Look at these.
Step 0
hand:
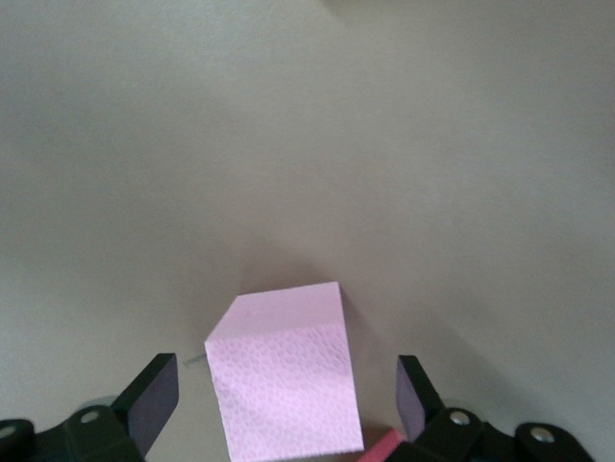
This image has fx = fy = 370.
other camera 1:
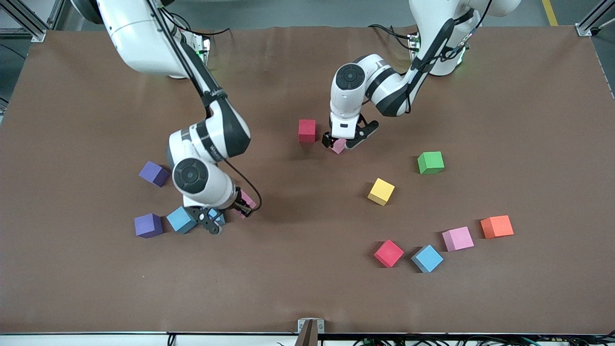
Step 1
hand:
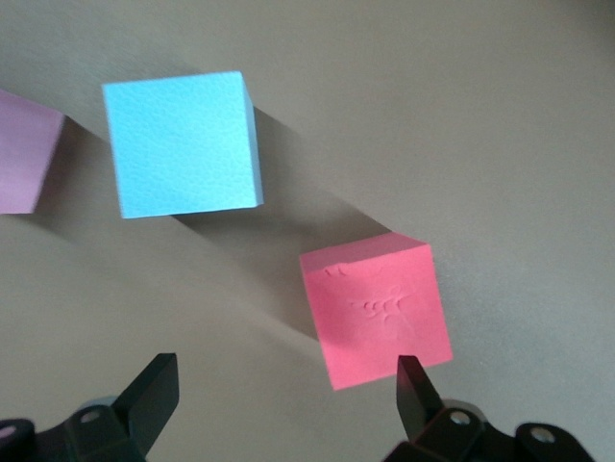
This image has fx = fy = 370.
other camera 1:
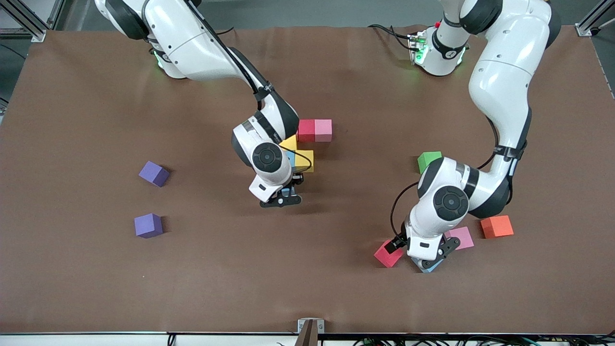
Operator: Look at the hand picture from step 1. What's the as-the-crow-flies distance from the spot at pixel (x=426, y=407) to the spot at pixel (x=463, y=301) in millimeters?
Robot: 142 millimeters.
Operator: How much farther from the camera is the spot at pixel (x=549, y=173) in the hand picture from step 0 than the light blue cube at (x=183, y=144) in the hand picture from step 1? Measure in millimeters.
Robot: 34 millimeters.
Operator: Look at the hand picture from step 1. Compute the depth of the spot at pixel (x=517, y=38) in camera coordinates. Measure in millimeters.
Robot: 226 millimeters.
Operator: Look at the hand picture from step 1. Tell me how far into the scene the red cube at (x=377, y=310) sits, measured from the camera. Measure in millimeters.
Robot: 177 millimeters.
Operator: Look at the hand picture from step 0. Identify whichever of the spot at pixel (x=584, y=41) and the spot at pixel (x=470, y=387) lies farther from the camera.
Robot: The spot at pixel (x=470, y=387).
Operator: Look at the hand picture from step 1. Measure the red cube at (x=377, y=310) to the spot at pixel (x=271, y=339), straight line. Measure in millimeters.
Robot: 88 millimeters.
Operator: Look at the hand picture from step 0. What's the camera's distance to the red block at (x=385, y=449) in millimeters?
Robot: 222 millimeters.
